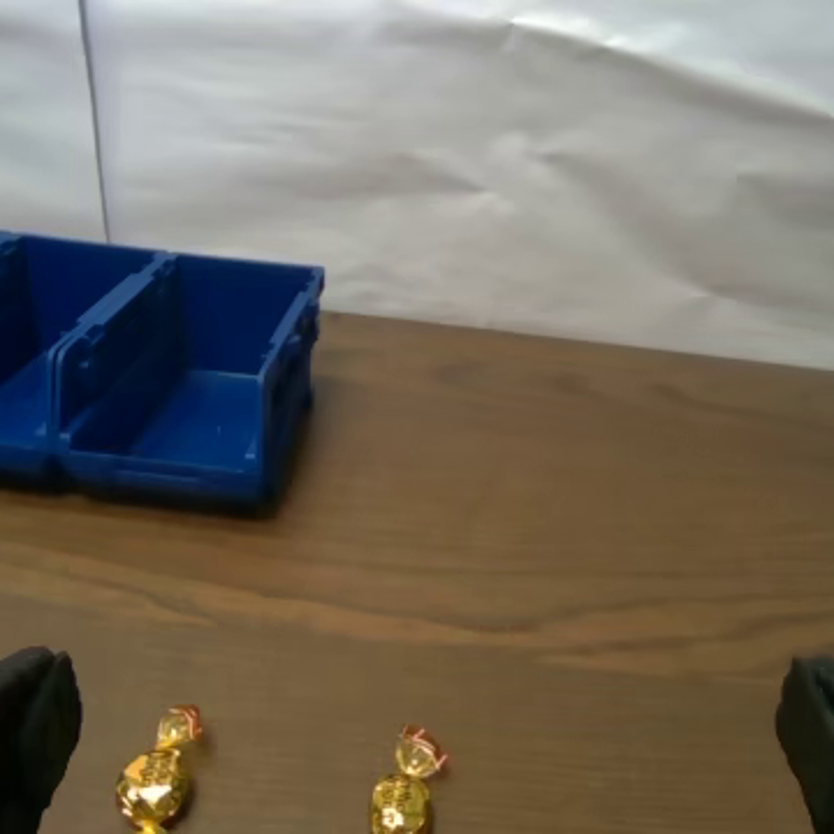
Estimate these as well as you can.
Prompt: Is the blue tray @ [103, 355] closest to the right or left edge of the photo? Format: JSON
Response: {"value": "left"}

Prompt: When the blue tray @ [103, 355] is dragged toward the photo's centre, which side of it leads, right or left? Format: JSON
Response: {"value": "right"}

